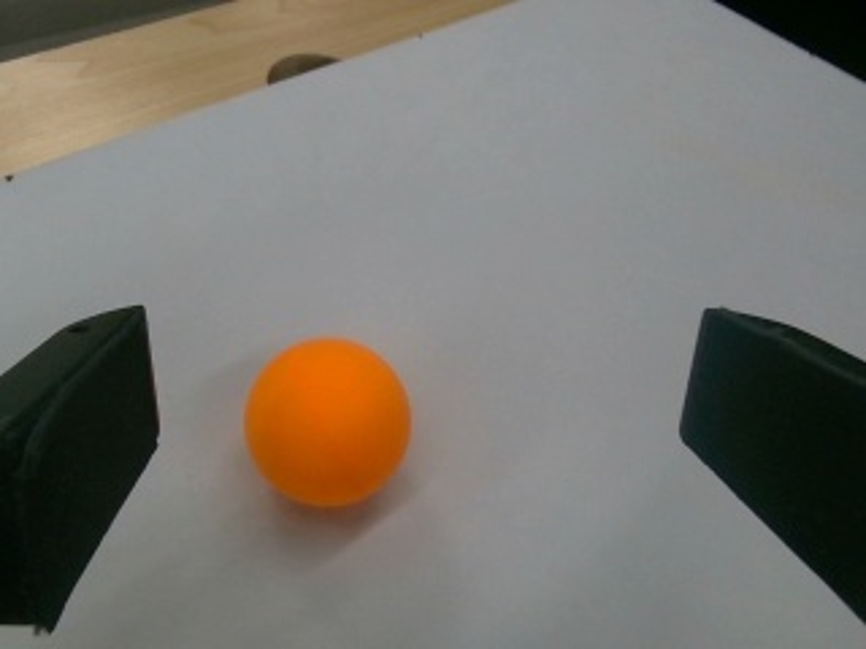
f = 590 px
A gripper closing on the small orange plastic ball at column 326, row 420 needs an opening of about 1.5 inches.
The nearer to the camera, of the white table sheet at column 542, row 204 and the small orange plastic ball at column 326, row 420, is the small orange plastic ball.
